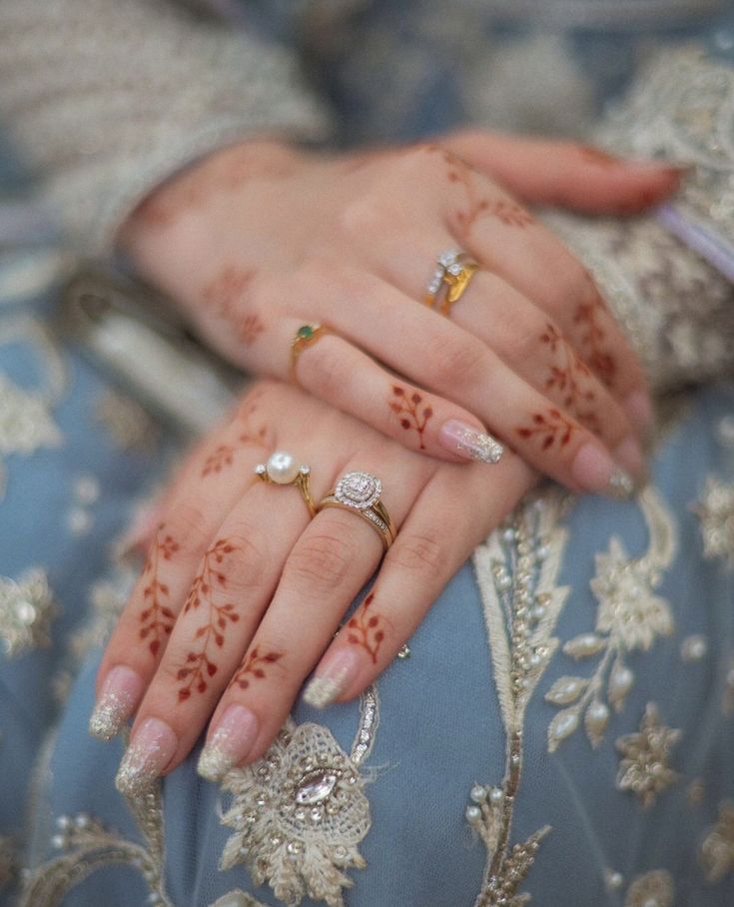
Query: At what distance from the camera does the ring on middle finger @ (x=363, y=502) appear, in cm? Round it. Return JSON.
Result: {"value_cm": 25}
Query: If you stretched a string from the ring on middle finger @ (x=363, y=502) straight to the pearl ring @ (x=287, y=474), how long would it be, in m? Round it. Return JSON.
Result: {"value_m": 0.02}
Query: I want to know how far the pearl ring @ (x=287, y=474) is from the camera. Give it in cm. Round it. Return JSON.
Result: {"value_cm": 26}
